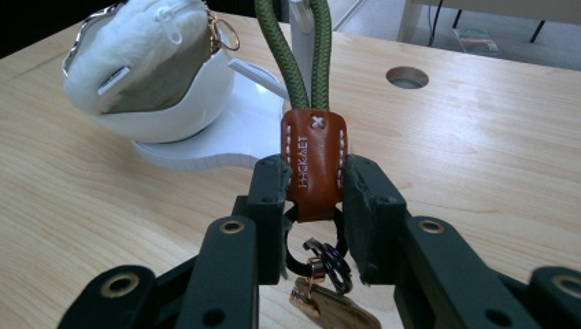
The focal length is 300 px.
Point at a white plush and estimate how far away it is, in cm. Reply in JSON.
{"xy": [132, 44], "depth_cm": 17.9}
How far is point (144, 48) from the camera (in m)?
0.184
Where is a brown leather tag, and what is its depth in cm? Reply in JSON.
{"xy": [313, 136], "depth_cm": 9.4}
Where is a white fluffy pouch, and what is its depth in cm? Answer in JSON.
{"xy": [150, 82], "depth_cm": 20.2}
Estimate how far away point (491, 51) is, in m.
1.551
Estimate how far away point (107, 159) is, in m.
0.287
